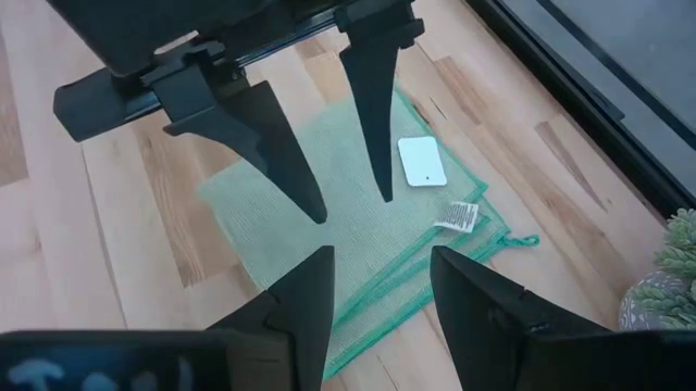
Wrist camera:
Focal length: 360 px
Operator: Which sideways direction should the gripper take to line up with the white label seen at (422, 161)?
Robot: right
Operator: So in this shot, is the white label seen at (422, 161) right or left of the light green microfiber towel seen at (261, 235)?
Robot: right
Operator: To get to the white label seen at (422, 161), does the light green microfiber towel seen at (261, 235) need to travel up or down in the frame?
Robot: up
Operator: i'm wondering: would 500 mm forward take the fingertips past the white label seen at (422, 161)? Yes or no?
Robot: yes
